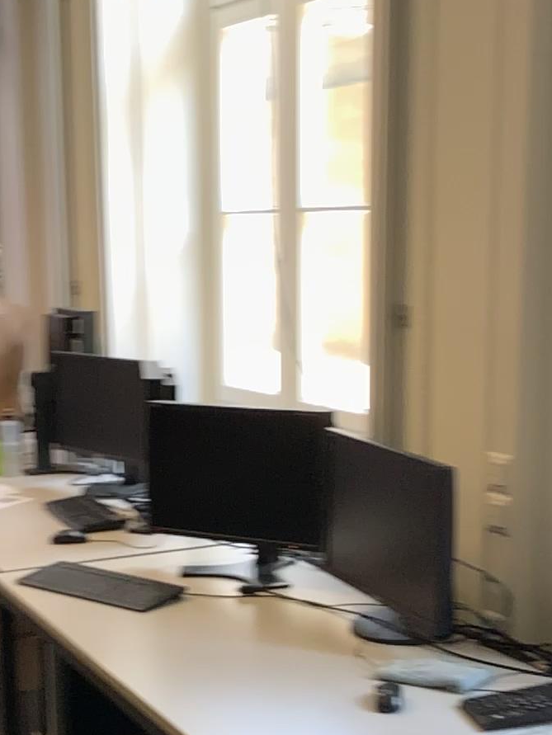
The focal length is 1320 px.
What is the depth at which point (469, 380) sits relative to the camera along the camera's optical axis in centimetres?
320

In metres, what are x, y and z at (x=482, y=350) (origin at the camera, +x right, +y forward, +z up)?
(0.49, 3.16, 0.04)

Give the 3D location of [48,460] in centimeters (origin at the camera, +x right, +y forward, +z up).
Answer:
(-82, 477, -34)

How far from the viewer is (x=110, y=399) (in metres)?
4.62

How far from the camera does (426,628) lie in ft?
9.24

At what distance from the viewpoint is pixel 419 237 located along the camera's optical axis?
3.31m

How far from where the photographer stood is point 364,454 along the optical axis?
9.93 feet

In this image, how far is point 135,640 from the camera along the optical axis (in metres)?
2.92

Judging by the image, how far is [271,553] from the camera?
339cm

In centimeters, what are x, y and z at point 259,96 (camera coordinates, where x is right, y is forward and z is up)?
(-6, 495, 99)

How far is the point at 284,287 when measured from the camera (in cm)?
368

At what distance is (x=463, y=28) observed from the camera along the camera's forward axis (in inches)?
124
